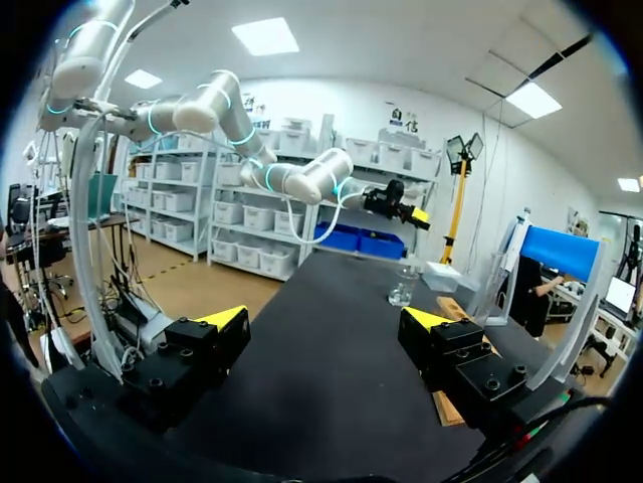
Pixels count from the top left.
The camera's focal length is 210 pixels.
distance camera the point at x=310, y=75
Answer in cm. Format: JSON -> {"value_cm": 229}
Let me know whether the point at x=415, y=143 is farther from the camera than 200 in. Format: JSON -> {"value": false}
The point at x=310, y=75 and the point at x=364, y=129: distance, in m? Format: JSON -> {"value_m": 1.10}
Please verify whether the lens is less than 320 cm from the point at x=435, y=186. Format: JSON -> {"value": true}
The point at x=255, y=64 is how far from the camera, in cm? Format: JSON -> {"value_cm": 204}
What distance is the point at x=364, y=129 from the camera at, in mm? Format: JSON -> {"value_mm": 2308}
